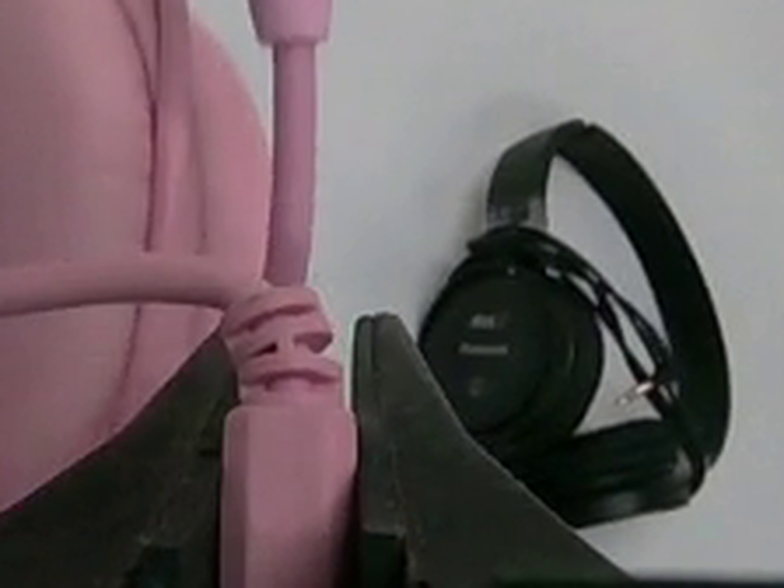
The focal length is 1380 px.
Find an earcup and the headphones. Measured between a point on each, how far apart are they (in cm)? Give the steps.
Earcup: at (33, 131), depth: about 19.5 cm
Headphones: at (523, 316), depth: about 49.0 cm
Gap across the image: about 11.9 cm
Depth gap = 49.0 - 19.5 = 29.5 cm
Straight-line distance = sqrt(gap across the image^2 + depth gap^2) = sqrt(11.9^2 + 29.5^2) = 31.8 cm
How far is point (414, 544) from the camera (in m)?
0.083
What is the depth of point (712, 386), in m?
0.595
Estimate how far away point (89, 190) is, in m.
0.192
